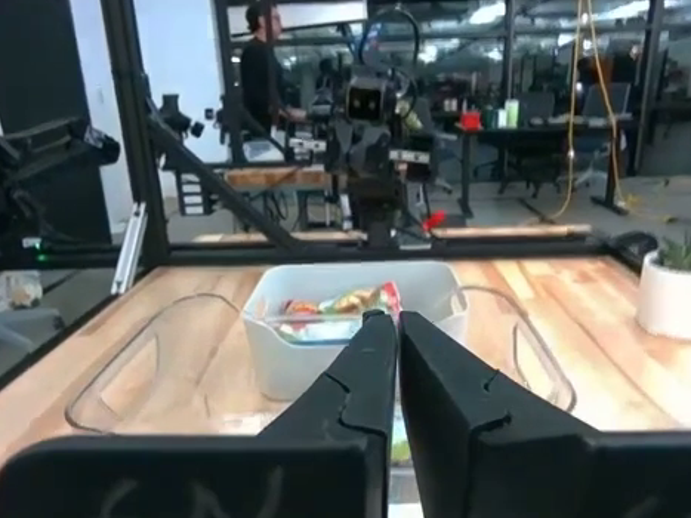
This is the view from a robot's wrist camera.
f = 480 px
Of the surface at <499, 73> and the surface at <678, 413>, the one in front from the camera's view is the surface at <678, 413>.
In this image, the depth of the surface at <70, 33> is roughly 2.94 m.
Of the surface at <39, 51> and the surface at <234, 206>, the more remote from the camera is the surface at <39, 51>.
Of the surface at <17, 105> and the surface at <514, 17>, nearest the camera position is the surface at <17, 105>.
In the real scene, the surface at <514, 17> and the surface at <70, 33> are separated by 3.61 m, point to point.
